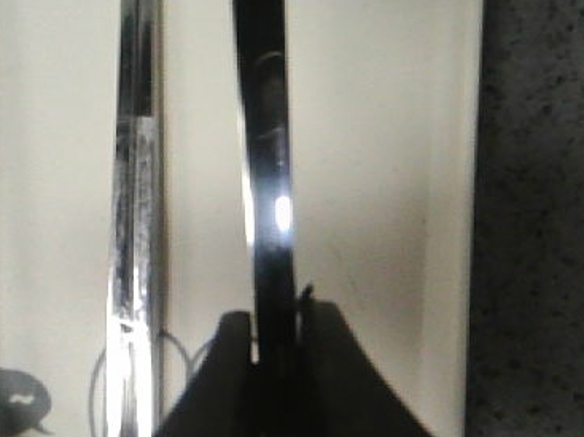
Query: How far does point [81, 164] lie from the point of view of this shot?
Result: 19 centimeters.
Query: distance point [31, 421] and point [427, 215]
Result: 11 centimeters.
Query: the depth at point [31, 421]?
Result: 20 centimeters.
Query: Estimate depth: point [560, 213].
Result: 18 centimeters.
Query: What's the depth to point [427, 215]?
Result: 18 centimeters.
Query: Along the viewing direction, how far away is point [73, 29]?
Result: 19 centimeters.
Query: Please tell me the depth of point [390, 119] as seen from the camera.
Result: 18 centimeters.
